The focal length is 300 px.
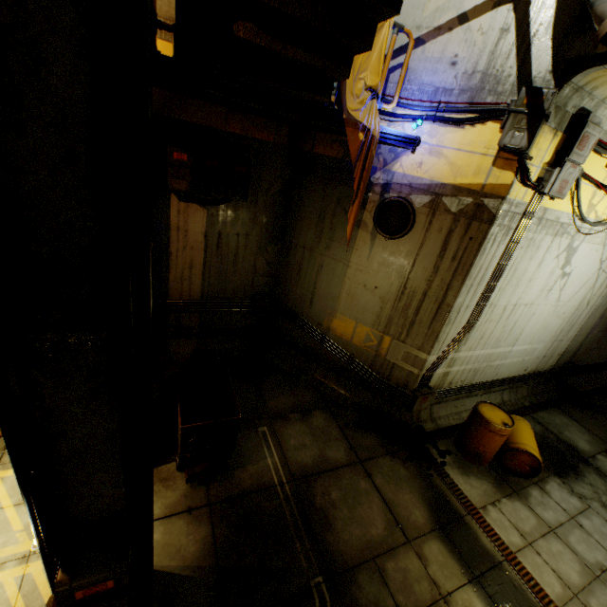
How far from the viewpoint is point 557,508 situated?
6.23m

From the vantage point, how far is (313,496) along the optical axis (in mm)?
5391

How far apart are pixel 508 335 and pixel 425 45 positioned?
21.0ft

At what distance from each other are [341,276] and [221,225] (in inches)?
118

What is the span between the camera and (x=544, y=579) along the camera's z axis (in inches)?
196

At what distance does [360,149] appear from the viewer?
5152 millimetres

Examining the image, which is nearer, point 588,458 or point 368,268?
point 368,268

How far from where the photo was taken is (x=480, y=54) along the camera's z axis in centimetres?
477

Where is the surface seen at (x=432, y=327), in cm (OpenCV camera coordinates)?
(270, 50, 633)

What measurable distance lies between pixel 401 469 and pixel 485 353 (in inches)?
137

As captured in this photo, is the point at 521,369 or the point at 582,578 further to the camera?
the point at 521,369

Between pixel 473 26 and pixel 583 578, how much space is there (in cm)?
921

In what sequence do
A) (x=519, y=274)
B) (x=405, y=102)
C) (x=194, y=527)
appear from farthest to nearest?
1. (x=519, y=274)
2. (x=405, y=102)
3. (x=194, y=527)

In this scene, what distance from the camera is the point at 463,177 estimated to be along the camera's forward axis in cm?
534

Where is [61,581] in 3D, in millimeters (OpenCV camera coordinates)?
(-1291, 1483, 1617)

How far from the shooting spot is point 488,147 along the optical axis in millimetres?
5039

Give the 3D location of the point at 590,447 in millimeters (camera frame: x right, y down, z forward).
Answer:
(7718, 3865, 8164)

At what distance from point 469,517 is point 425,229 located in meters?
5.47

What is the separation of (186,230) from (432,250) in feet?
17.0

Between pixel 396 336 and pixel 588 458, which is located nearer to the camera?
pixel 396 336

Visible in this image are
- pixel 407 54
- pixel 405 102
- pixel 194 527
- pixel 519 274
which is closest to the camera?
pixel 194 527

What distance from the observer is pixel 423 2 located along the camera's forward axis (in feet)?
16.3

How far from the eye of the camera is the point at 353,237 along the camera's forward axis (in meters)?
6.68
